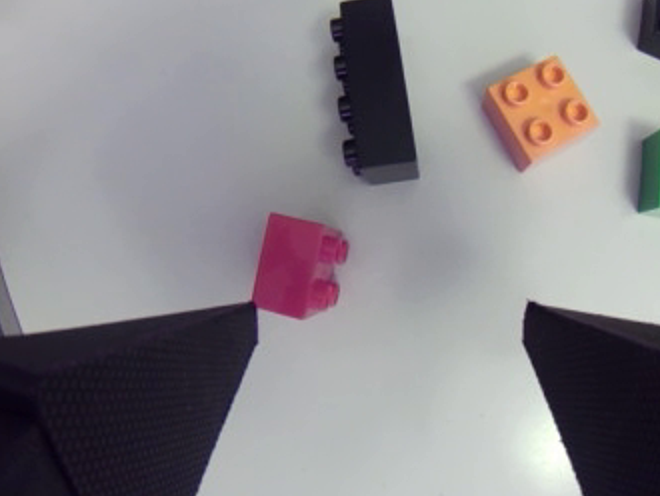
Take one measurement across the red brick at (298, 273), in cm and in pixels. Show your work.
Actual size ~ 3.2 cm
Edge pixels: (290, 317), (310, 220)
Apparent size = sqrt((310 - 290)**2 + (317 - 220)**2) = 99 px
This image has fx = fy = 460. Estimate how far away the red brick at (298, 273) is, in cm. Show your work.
Distance from the camera = focal length * actual size / apparent size = 460 * 3.2 / 99 = 14.9 cm
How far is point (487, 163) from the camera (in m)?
0.172
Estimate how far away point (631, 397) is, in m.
0.064
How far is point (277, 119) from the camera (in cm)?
18.1
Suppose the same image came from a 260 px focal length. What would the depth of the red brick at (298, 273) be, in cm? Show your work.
Distance from the camera = focal length * actual size / apparent size = 260 * 3.2 / 99 = 8.4 cm
